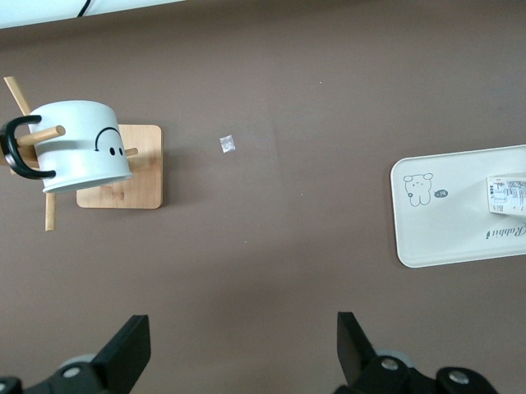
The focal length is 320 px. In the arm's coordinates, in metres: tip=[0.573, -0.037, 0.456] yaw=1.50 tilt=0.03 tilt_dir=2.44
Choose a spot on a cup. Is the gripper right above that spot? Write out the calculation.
Cup: pixel (85, 158)
Where the gripper would land: (257, 216)
Gap right in the image ≈ -0.176 m
Gap up in the image ≈ 0.100 m
Image right, in the arm's axes = (cos(yaw), sin(yaw)) = (cos(1.50), sin(1.50)) = (0.071, 0.997)
Image up, in the arm's axes = (-sin(yaw), cos(yaw)) = (-0.997, 0.071)
Move = gap right × image right + gap up × image up = -0.176 × (0.071, 0.997) + 0.100 × (-0.997, 0.071) = (-0.112, -0.168) m
Target = tip + move = (0.573, -0.037) + (-0.112, -0.168) = (0.461, -0.205) m
Distance to move = √((-0.112)² + (-0.168)²) = 0.202 m
Lined up (within 0.02 m)? 0.202 ≥ 0.02, so no
